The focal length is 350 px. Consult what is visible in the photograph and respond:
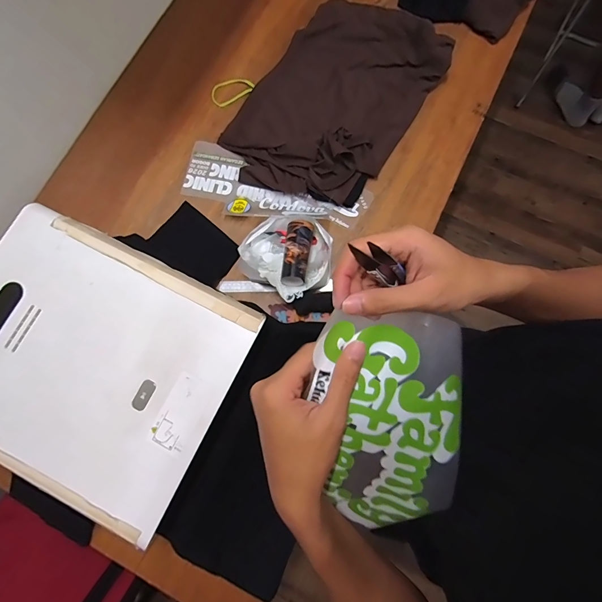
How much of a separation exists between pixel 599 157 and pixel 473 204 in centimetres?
68.1

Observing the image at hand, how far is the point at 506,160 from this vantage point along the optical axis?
170.0cm

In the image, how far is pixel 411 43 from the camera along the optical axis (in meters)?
0.834

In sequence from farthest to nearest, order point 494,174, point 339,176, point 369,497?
1. point 494,174
2. point 339,176
3. point 369,497

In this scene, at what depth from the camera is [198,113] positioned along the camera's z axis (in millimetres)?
884

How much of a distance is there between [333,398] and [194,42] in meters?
1.122

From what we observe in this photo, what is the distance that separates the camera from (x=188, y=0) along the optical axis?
3.310ft

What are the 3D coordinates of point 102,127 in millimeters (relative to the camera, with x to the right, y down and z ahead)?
(-513, -449, 890)

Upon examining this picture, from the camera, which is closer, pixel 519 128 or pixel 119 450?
pixel 119 450

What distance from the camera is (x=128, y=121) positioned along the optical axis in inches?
34.27

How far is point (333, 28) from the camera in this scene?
2.815 feet

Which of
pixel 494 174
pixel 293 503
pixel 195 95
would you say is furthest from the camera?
pixel 494 174

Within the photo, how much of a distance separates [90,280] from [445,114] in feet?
2.925

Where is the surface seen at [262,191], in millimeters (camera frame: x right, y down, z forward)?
(-91, -260, 820)

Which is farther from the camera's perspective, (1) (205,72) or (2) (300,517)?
(1) (205,72)

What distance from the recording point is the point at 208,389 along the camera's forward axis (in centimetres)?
56.3

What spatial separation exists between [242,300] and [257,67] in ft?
2.070

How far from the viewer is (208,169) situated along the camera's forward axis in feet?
2.767

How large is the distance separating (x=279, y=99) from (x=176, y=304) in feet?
1.891

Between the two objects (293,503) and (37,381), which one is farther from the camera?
(37,381)

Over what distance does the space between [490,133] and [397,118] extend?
1.152m

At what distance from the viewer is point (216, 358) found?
1.884 ft

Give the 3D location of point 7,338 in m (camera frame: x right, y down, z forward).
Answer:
(-0.507, 0.065, 0.596)
